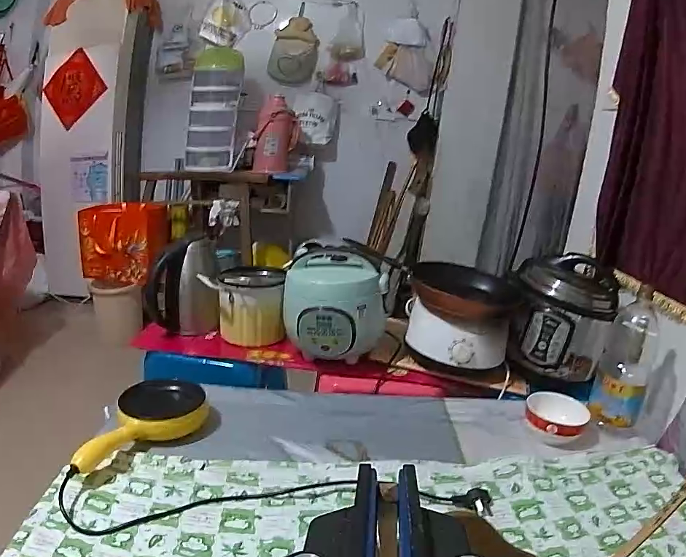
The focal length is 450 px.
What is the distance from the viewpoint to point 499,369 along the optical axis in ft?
2.997

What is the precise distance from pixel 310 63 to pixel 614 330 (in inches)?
79.94

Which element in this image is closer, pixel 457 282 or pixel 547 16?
pixel 457 282

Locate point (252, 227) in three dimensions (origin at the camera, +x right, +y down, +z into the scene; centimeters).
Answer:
(-43.6, -25.6, 213.9)

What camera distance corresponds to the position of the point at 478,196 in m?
2.223

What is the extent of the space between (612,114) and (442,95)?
1223 millimetres

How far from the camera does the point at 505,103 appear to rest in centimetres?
206.6

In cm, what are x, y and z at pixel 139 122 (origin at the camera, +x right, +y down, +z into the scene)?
(-114.4, -91.8, 225.1)

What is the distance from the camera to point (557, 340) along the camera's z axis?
860 mm

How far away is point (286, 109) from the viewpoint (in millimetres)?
1964

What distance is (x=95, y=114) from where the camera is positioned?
6.413 ft

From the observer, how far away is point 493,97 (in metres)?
2.061

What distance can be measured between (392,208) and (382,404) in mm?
1727

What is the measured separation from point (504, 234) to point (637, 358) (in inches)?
64.40

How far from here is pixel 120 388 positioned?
4.997 ft

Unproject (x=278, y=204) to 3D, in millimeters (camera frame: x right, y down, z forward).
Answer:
(-311, -360, 2128)

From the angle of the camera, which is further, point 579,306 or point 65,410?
point 65,410

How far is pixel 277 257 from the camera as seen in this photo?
2.087m

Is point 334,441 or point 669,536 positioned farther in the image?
point 334,441

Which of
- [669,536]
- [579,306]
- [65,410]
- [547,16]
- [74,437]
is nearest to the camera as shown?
[669,536]

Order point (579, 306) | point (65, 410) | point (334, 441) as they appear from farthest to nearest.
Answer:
1. point (65, 410)
2. point (579, 306)
3. point (334, 441)

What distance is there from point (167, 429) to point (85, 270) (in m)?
1.566

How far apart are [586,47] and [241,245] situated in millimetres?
2106
